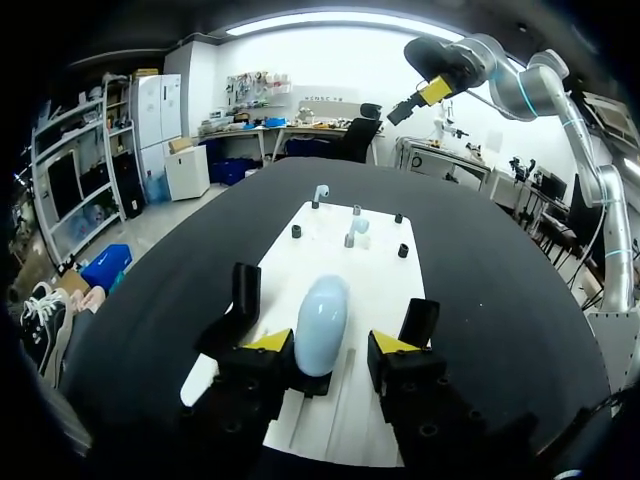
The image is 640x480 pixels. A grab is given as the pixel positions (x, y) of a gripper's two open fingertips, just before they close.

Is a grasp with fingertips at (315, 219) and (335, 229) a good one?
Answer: No

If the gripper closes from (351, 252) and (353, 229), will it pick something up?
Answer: Yes

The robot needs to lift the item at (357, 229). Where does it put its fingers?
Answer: [[332, 228], [381, 252]]

